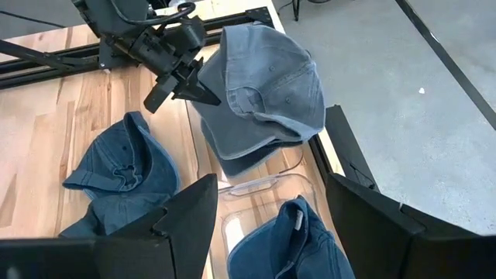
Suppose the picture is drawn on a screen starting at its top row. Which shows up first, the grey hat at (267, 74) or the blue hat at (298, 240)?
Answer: The grey hat
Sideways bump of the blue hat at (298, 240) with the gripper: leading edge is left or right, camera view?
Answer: Right
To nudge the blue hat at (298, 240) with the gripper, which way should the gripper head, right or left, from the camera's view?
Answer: Right
